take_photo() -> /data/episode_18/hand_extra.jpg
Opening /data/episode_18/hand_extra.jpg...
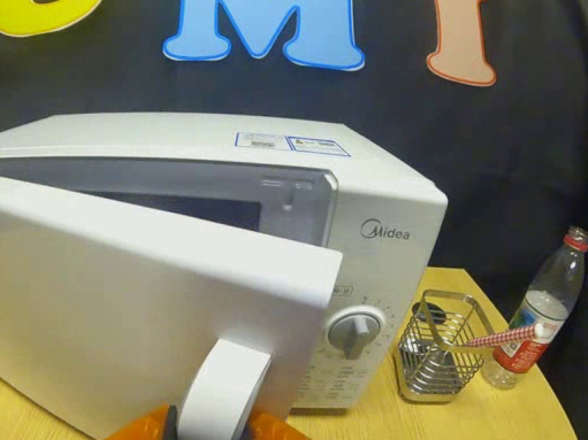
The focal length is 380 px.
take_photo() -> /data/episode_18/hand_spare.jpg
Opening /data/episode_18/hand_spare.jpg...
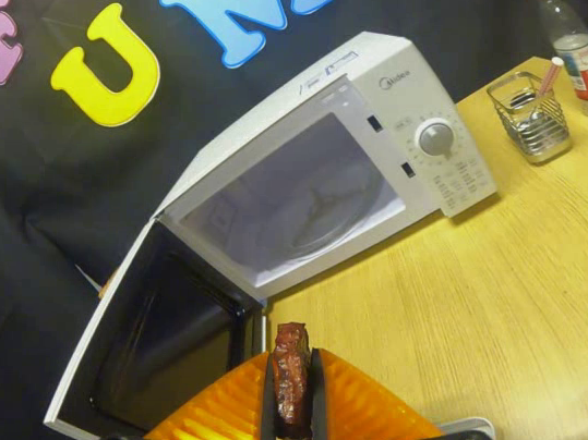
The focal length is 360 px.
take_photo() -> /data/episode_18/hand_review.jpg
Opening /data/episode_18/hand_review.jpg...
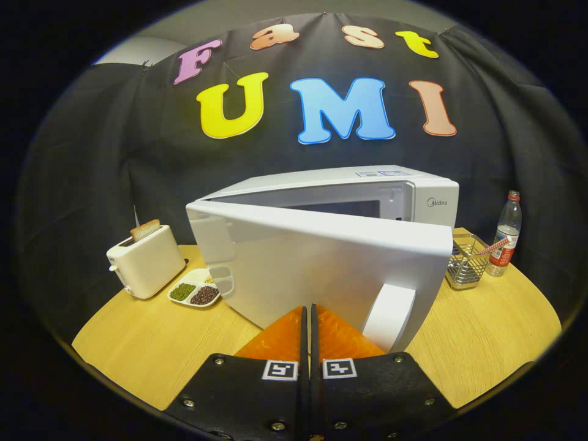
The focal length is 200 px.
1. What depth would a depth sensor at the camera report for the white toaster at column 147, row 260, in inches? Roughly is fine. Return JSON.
{"result_in": 16}
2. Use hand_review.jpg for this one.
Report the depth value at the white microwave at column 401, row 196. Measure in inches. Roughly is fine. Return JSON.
{"result_in": 9}
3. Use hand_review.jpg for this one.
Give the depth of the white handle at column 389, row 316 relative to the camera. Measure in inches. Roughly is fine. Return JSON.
{"result_in": 4}
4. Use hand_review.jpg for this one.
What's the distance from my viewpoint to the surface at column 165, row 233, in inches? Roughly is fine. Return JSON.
{"result_in": 20}
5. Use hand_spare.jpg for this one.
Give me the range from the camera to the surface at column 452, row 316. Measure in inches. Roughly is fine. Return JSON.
{"result_in": 13}
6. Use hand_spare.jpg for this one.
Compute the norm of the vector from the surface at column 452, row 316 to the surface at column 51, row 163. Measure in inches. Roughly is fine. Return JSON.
{"result_in": 42}
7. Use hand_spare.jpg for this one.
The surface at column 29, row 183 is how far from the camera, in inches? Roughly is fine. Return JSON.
{"result_in": 34}
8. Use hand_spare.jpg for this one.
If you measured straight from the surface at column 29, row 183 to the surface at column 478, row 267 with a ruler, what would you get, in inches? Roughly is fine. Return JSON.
{"result_in": 45}
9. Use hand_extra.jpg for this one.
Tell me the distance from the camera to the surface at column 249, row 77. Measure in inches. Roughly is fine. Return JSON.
{"result_in": 24}
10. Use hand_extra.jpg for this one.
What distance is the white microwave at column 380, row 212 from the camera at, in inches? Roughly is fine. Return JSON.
{"result_in": 8}
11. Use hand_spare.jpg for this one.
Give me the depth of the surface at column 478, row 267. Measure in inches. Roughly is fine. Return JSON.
{"result_in": 14}
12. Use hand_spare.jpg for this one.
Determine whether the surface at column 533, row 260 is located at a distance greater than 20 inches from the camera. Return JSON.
{"result": false}
